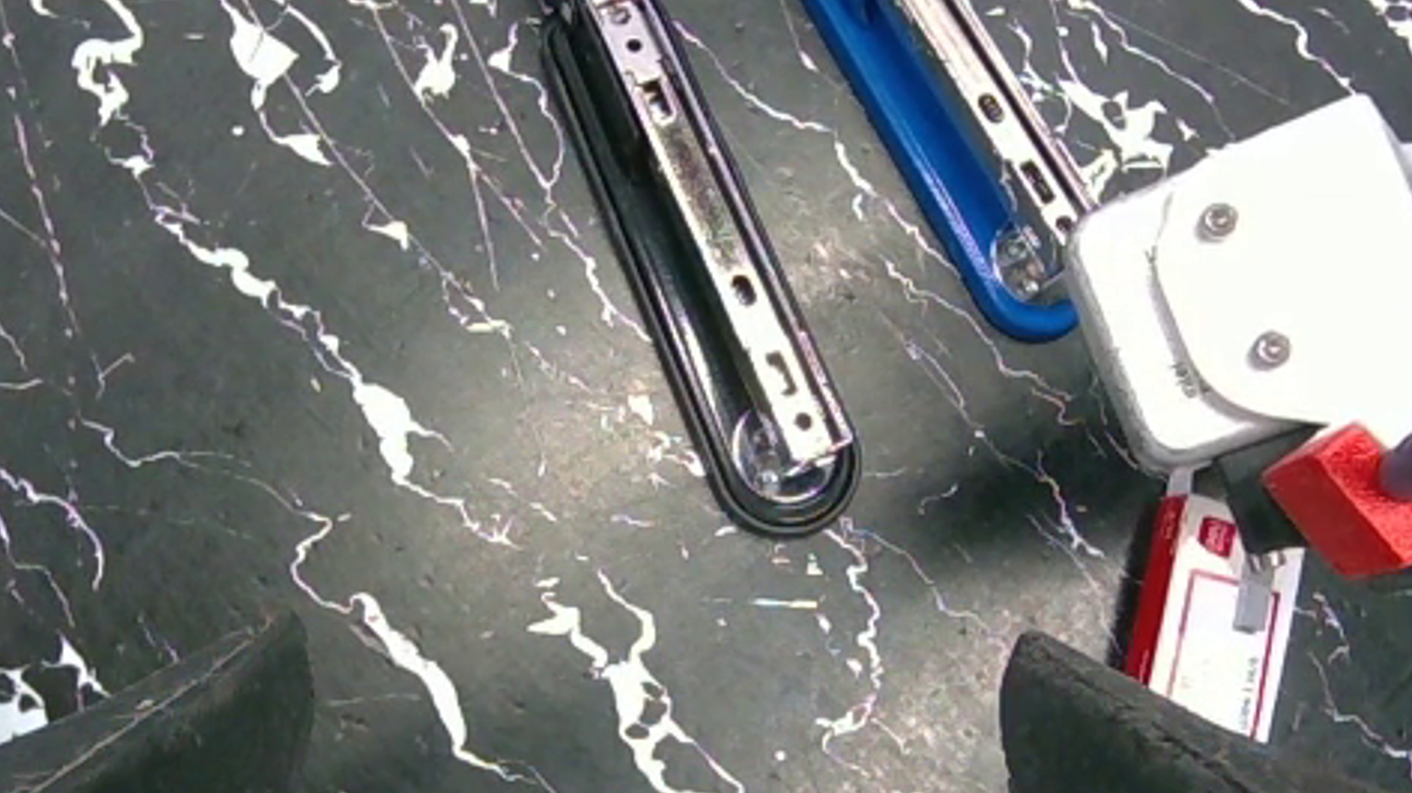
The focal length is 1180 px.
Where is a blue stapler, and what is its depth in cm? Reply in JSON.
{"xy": [1000, 190], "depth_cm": 31.5}
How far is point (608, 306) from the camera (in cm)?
32.5
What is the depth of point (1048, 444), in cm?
33.4
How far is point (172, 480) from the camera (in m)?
0.309
